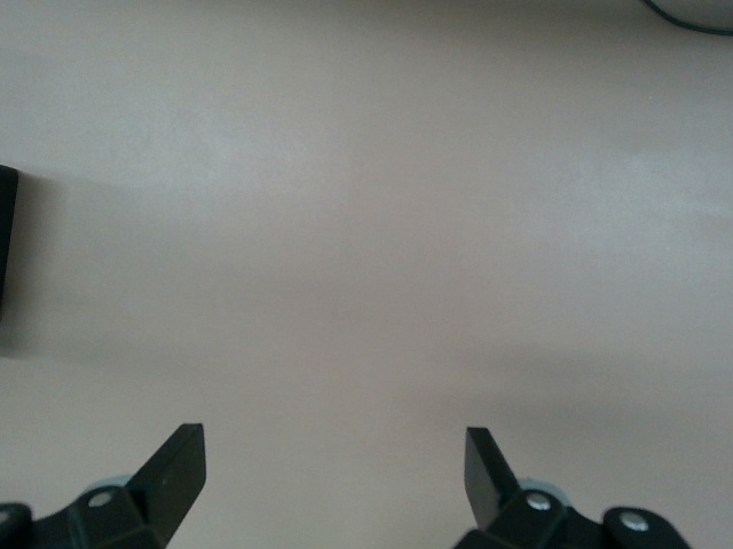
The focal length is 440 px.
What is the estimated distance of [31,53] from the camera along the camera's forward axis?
0.567 m

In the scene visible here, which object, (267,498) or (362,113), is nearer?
(362,113)

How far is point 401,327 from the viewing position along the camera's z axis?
1.906ft

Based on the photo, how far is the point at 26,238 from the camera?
58.8cm

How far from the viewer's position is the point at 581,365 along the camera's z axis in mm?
573

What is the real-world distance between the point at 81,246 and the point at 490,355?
1.841 ft

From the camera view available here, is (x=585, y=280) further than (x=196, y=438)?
Yes

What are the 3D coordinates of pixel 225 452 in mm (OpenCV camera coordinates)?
(-198, 242, 604)

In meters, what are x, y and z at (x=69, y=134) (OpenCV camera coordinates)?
(-0.393, -0.186, 0.574)

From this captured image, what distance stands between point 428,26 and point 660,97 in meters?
0.300

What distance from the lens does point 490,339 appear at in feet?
1.892

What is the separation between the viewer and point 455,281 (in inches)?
22.57

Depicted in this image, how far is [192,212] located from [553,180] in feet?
1.528

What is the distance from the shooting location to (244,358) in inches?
23.35

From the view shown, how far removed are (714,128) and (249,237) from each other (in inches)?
23.54

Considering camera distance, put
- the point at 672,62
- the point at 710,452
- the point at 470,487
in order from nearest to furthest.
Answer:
the point at 470,487 → the point at 672,62 → the point at 710,452

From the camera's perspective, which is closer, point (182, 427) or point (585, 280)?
point (182, 427)

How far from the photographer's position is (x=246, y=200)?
0.575 meters

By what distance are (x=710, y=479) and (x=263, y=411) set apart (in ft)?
1.957

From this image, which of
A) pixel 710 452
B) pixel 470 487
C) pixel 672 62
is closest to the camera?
pixel 470 487

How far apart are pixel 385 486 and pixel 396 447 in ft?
0.188

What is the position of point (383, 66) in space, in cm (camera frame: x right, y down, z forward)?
(1.7, -26.3, 55.4)

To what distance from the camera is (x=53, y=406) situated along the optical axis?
60.8cm
